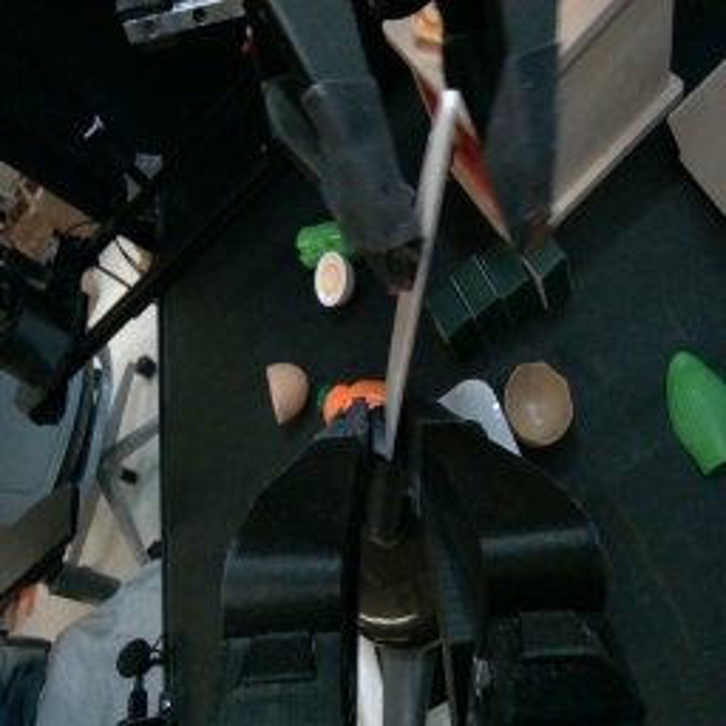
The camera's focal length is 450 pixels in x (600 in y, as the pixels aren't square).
### Next: depth of pixel (690, 202) minus depth of pixel (670, 605).
6.1 centimetres

### Next: depth of pixel (364, 273) minus depth of pixel (630, 630).
19.7 centimetres

### Next: depth of pixel (619, 211) minus depth of pixel (679, 463).
6.7 centimetres

### Is pixel (625, 426) out past 18 centimetres from the camera? Answer yes or no.
yes

### Could you tell me how far apart pixel (670, 605) and pixel (625, 426) really are?
7.9 centimetres

